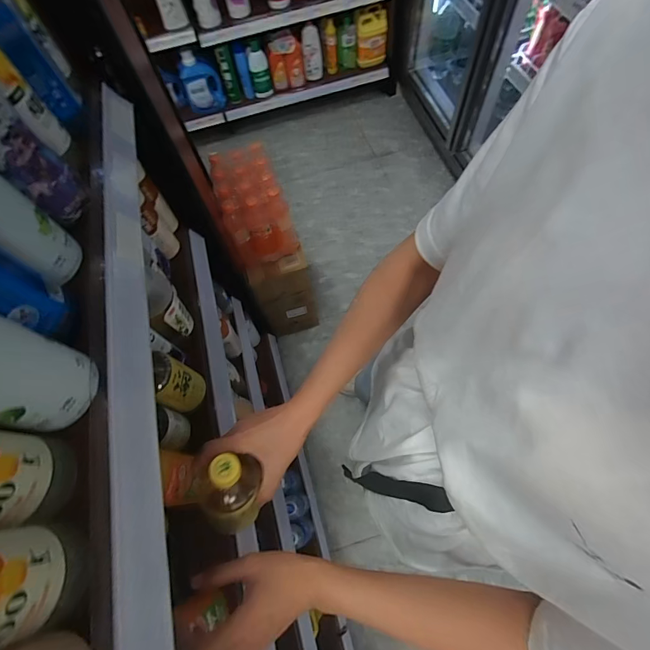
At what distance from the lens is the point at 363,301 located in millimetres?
390

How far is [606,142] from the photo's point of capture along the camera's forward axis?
17.6 cm

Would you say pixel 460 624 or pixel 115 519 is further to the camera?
pixel 460 624

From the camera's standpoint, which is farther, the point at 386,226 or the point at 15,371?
the point at 386,226

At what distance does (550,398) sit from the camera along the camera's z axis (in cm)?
19.7

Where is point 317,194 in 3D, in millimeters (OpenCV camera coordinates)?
(-40, -688, 1873)

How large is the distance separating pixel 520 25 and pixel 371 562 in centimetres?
190.4

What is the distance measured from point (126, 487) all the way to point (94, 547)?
0.141 feet

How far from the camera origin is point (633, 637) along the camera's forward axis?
0.190 m

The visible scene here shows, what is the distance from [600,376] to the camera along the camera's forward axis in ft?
0.582

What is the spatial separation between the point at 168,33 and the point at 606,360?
2.107 m

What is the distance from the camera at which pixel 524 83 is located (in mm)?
1461

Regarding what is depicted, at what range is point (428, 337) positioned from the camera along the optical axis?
301 millimetres

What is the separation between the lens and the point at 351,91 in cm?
208.7

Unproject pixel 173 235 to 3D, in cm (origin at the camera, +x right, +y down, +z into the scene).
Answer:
(-30.9, -18.2, 72.6)

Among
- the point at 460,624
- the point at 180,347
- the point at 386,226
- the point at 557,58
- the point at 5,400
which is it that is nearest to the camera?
the point at 557,58

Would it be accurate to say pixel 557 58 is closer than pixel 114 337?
Yes

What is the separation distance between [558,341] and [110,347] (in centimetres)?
33.9

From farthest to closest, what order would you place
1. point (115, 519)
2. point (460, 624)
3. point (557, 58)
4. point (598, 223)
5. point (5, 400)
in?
point (460, 624)
point (115, 519)
point (5, 400)
point (557, 58)
point (598, 223)

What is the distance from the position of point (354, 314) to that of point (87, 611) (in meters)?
0.320

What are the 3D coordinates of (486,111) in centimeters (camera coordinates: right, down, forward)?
(68.4, -90.3, 150.1)

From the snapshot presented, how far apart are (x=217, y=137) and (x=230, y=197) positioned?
128.7 centimetres

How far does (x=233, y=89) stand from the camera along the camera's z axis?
192.7 centimetres
